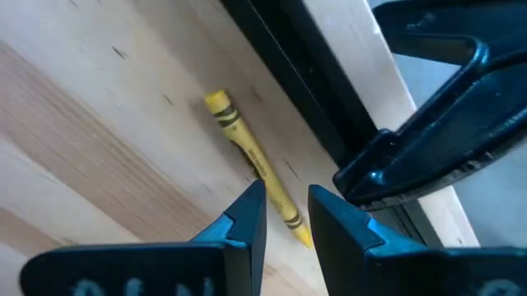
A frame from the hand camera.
To close the horizontal gap between the black clamp at pixel (428, 156) and the gripper by moving only the black clamp at pixel (428, 156), should it be shifted left or right? left
If the arm must approach the lone yellow crayon at pixel (248, 156) from the side without crossing over the black clamp at pixel (428, 156) in the image, should it come from the left or right? left
